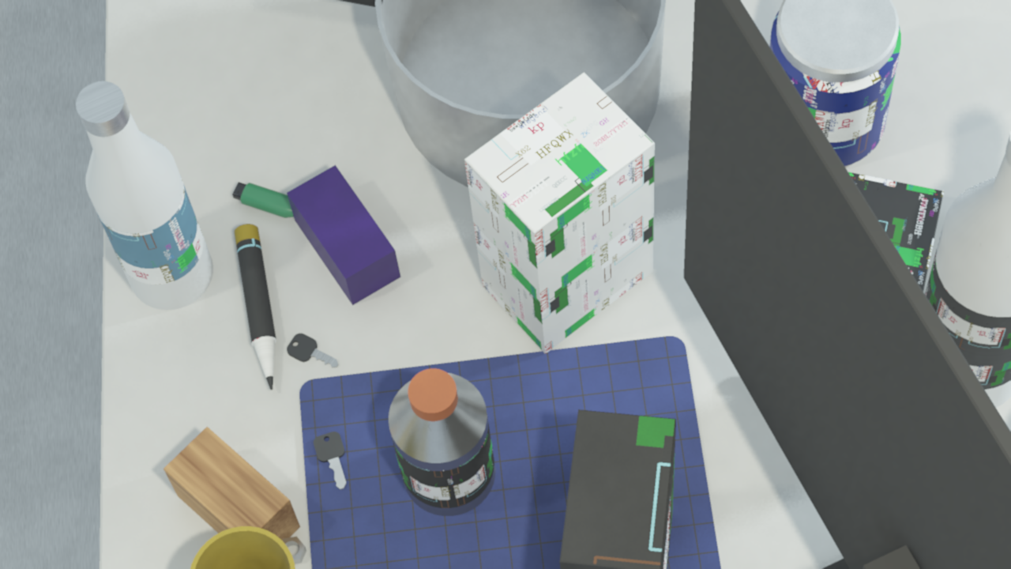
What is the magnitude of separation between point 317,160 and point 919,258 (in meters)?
0.435

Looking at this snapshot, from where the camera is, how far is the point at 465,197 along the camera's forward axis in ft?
5.162

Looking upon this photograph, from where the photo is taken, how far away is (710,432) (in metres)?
1.482

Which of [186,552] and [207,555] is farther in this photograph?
[186,552]

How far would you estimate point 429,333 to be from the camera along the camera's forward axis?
1.527 meters

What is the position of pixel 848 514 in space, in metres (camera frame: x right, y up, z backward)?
(0.192, -0.129, -1.234)

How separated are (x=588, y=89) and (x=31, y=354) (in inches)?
45.04

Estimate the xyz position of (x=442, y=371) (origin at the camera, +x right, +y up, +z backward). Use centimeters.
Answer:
(-3.9, -5.4, -136.1)

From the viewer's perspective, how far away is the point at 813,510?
1454 millimetres

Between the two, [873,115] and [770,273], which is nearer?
[770,273]

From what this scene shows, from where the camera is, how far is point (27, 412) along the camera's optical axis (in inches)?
92.16

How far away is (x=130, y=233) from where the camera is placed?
144.4 centimetres

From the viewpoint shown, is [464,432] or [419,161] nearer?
[464,432]

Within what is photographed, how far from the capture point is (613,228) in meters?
1.432

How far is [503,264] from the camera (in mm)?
1457

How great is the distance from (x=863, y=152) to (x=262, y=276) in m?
0.432

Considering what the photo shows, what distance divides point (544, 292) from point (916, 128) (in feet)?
1.077
